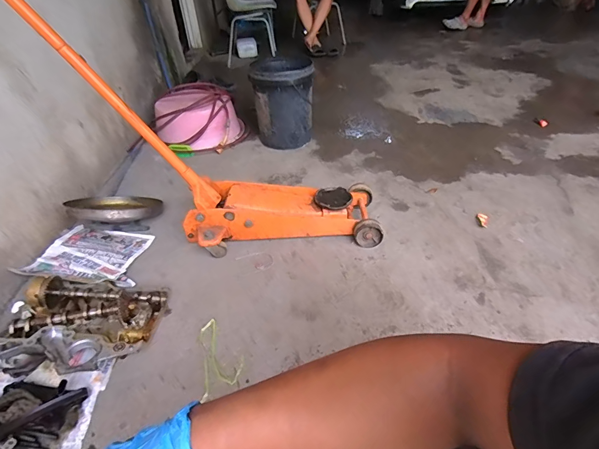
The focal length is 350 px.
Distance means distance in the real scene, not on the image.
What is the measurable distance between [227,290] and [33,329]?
488 millimetres

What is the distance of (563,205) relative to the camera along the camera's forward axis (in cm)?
132.0

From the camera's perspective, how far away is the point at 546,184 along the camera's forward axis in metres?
1.441

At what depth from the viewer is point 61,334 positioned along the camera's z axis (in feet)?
2.899

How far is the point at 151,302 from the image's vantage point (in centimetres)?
99.0

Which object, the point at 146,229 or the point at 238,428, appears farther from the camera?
the point at 146,229

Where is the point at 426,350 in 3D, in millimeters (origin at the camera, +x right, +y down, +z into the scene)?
(96, 96, 267)

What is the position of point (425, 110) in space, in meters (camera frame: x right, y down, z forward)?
(0.755, -0.681, 2.106)

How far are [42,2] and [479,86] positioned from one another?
245.5cm

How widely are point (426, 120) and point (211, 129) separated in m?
1.196

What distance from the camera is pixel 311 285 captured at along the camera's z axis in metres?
1.063

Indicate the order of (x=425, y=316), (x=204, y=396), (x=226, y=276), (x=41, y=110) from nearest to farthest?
1. (x=204, y=396)
2. (x=425, y=316)
3. (x=226, y=276)
4. (x=41, y=110)

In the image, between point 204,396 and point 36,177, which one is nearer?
point 204,396

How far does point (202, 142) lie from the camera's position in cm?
174.9

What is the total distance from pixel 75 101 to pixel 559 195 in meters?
1.931

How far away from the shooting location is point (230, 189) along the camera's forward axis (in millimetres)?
1235

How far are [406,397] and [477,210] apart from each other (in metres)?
1.233

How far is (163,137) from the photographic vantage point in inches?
71.07

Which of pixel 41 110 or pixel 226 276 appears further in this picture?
pixel 41 110

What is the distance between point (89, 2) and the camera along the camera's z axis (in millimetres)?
1509

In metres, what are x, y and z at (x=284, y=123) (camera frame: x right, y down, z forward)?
(-0.073, -0.497, 1.724)

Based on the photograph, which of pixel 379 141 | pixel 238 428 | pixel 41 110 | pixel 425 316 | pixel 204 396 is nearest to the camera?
pixel 238 428

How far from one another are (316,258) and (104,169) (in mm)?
1060
